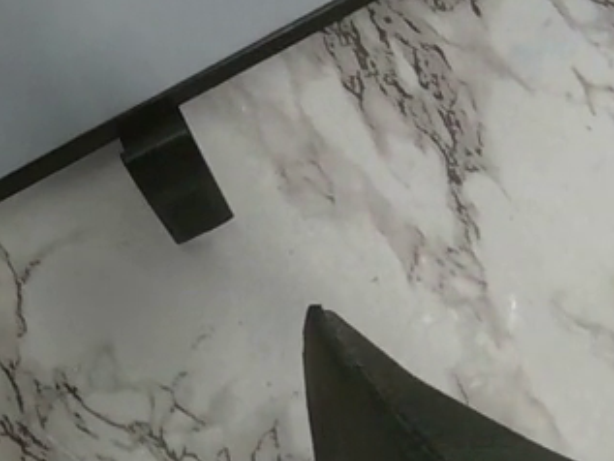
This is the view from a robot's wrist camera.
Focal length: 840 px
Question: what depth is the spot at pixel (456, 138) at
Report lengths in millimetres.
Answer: 195 millimetres.

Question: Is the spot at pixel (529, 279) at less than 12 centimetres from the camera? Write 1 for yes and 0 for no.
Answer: 0

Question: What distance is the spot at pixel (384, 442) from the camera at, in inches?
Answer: 3.9 inches.

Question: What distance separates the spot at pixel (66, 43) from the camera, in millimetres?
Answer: 128 millimetres.

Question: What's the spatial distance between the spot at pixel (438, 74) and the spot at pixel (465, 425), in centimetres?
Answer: 10.7 centimetres.

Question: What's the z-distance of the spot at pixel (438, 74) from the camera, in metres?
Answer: 0.192 metres.

